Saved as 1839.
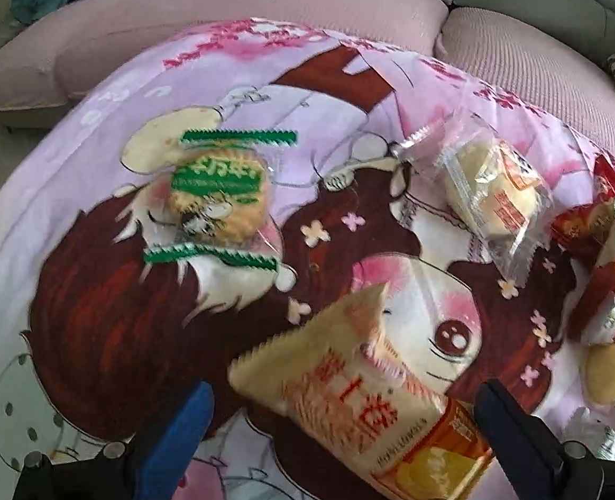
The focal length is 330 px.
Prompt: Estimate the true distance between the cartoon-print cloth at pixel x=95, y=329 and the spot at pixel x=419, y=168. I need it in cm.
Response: 18.0 cm

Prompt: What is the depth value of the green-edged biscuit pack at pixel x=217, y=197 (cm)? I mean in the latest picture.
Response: 14.5 cm

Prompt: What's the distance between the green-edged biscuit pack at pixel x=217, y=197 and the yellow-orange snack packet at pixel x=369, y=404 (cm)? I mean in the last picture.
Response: 10.8 cm

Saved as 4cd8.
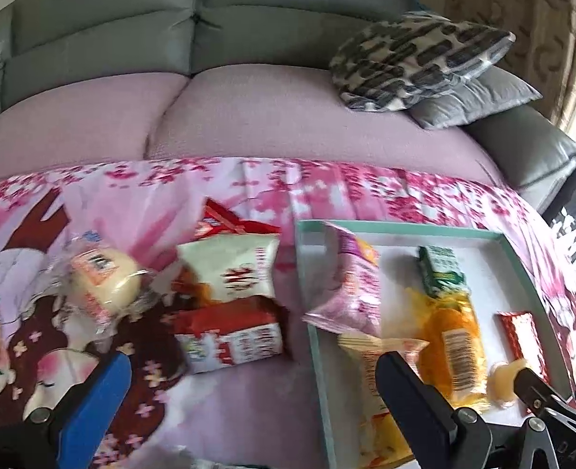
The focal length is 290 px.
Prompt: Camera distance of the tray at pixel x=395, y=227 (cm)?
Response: 28.5 cm

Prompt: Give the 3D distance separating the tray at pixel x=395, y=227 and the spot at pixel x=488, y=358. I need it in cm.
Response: 16.5 cm

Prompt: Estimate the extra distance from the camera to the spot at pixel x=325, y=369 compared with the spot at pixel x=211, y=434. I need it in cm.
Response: 4.2 cm

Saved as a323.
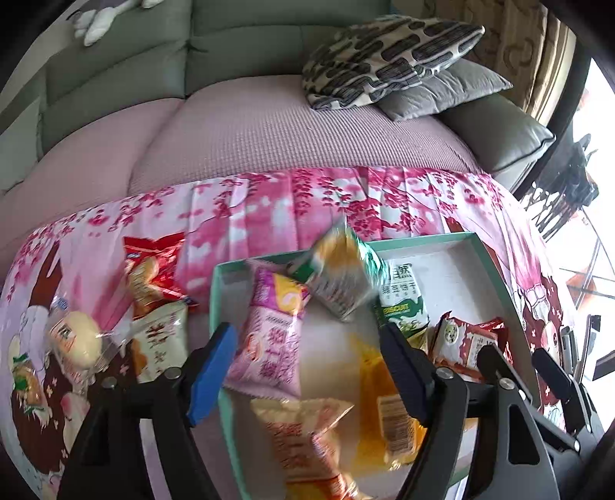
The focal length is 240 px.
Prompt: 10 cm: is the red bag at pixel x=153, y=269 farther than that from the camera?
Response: Yes

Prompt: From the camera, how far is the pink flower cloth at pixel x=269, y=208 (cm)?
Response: 26.1 cm

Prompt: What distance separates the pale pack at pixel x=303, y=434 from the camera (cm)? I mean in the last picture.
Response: 11.2 cm

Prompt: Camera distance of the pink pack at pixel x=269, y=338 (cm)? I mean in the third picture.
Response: 14.6 cm

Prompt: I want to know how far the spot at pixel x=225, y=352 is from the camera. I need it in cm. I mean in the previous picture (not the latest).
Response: 17.4 cm

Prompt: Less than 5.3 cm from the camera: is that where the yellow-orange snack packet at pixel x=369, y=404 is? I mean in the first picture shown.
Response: No

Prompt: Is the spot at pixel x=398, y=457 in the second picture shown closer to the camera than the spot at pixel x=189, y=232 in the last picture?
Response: Yes

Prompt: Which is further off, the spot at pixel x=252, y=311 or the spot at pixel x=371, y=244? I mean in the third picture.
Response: The spot at pixel x=371, y=244

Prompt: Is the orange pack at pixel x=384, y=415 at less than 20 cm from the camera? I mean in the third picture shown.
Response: Yes

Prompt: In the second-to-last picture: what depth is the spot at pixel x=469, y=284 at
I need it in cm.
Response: 28.0 cm

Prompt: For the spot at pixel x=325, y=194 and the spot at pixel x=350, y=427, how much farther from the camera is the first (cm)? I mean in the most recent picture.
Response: 13.3 cm

